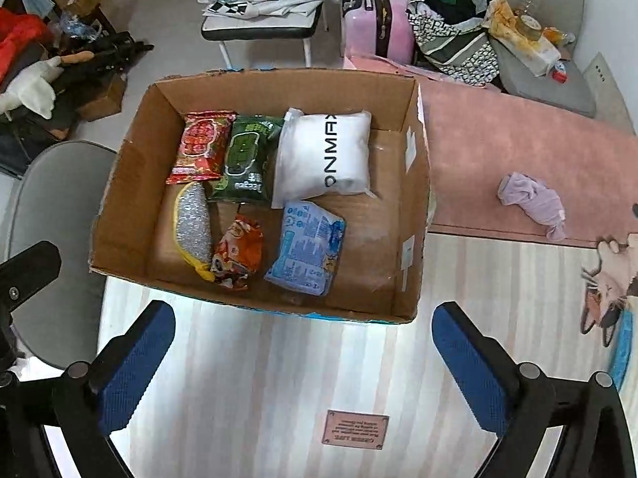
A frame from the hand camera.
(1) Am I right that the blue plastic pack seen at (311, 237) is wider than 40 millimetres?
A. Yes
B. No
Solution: A
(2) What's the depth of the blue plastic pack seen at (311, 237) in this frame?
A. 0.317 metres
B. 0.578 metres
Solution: A
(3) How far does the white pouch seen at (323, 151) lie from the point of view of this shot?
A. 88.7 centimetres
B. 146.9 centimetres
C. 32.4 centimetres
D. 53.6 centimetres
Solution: C
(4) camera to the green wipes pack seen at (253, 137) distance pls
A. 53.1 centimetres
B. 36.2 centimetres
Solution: B
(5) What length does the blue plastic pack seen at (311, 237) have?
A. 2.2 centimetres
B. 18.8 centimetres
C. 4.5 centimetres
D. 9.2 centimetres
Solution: D
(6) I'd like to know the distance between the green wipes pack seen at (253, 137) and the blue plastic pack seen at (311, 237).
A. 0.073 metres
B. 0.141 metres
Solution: B
